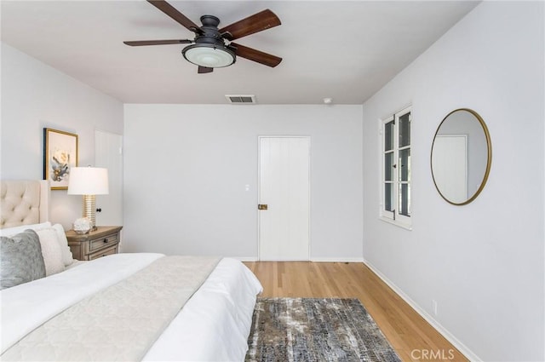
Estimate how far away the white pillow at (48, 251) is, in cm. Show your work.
Edges: (45, 228), (56, 273)
Real span ≈ 36.4 cm
Span in pixels = √((56 - 45)² + (273 - 228)²) = 46 px
Focal length ≈ 280 px
Distance = focal length · real span / span in pixels = 280 · 36.4 / 46 = 221.6 cm
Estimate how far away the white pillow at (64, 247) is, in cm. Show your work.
Edges: (56, 223), (70, 265)
Real span ≈ 38.2 cm
Span in pixels = √((70 - 56)² + (265 - 223)²) = 44 px
Distance = focal length · real span / span in pixels = 280 · 38.2 / 44 = 243.1 cm
